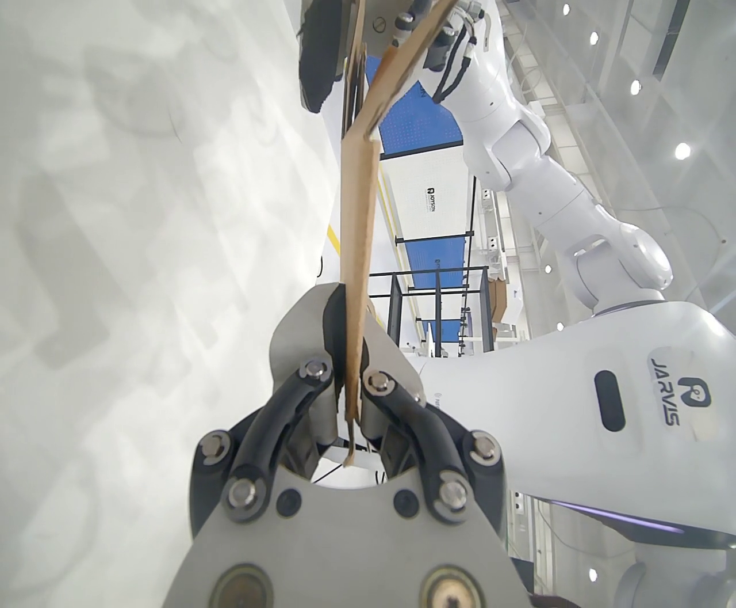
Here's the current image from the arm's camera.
Q1. Tell me whether the spot at pixel (603, 302) is closer to the camera than the spot at pixel (142, 64). (yes/no)
A1. No.

Q2. Estimate depth: the spot at pixel (577, 220). A rough figure will do. Tell me briefly.
A2. Estimated at 43 cm.

Q3. how far is it the spot at pixel (603, 302) to the spot at pixel (639, 282)
A rough figure will do. Tell me briefly.
A3. The distance is about 5 cm.

Q4. Range to the spot at pixel (303, 235)? A rough figure will do. Tell me briefly.
A4. About 44 cm from the camera.

